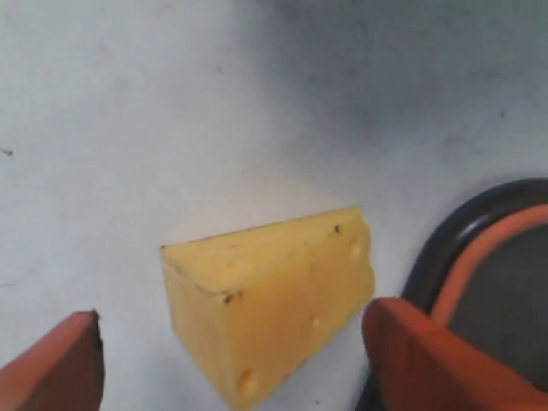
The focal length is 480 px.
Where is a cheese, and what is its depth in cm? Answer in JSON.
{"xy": [260, 296], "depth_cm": 11.9}
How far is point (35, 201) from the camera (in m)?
0.152
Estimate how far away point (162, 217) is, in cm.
15.7
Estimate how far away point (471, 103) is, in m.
0.158
